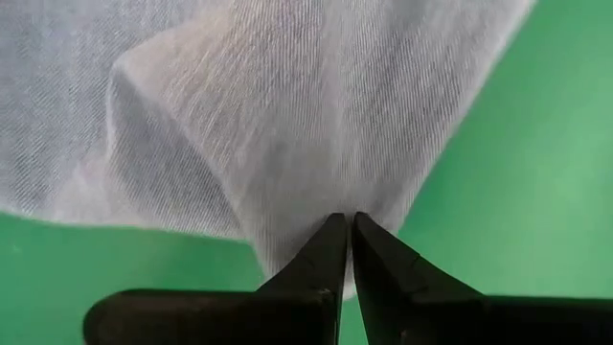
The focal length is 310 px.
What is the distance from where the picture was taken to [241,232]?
0.377 feet

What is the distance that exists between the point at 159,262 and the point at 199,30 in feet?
0.299

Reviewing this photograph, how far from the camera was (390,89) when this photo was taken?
0.348 ft

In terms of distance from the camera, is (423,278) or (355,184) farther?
(355,184)

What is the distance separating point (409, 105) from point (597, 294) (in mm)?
129

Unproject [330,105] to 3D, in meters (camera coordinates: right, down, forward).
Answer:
(0.008, -0.024, 0.108)

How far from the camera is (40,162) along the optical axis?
110 mm

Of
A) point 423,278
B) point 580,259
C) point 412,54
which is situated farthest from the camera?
point 580,259

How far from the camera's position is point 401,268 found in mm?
67

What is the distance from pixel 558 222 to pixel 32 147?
0.686 ft

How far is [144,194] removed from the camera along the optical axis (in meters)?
0.113

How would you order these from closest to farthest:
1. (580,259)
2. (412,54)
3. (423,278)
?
(423,278) < (412,54) < (580,259)

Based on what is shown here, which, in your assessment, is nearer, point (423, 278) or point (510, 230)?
point (423, 278)

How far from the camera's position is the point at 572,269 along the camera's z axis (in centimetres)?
13.7

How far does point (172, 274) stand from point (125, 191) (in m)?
0.040

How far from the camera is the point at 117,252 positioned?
0.126 metres

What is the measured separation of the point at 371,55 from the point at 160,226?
99mm

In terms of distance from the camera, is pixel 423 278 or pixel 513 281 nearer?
pixel 423 278

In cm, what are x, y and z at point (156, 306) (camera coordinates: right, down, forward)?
(-1.7, 1.5, 3.5)

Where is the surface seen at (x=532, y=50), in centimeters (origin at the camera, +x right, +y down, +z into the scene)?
(8.4, -4.7, 11.6)

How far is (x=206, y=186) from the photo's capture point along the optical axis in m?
0.110

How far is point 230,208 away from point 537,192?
0.126m

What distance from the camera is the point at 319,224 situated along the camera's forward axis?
116 mm
